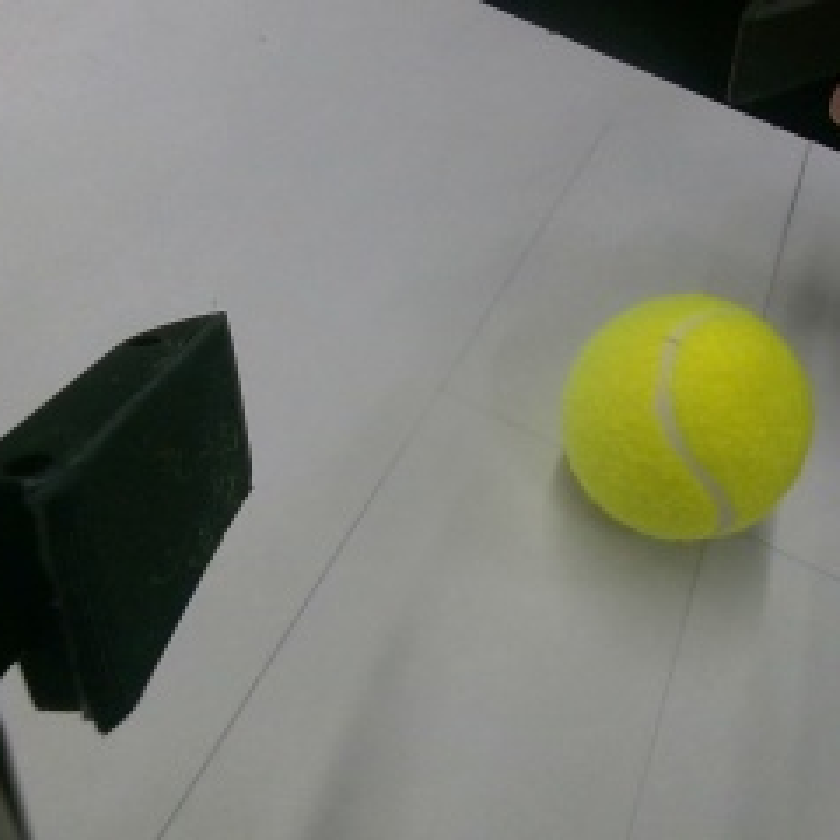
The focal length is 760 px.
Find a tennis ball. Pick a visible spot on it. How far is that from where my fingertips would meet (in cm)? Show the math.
Where the fingertips would meet: pixel (554, 387), depth: about 10.8 cm
Tennis ball: pixel (687, 411), depth: about 17.8 cm
Forward = object depth - fingertip depth = 17.8 - 10.8 = 7.0 cm
Right of the fingertips: about 3.4 cm
Down from the fingertips: about 0.3 cm
Distance = sqrt(forward^2 + right^2 + down^2) = sqrt(7.0^2 + 3.4^2 + 0.3^2) = 7.8 cm
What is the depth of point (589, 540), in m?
0.22
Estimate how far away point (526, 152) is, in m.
0.33
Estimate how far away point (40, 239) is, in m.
0.24
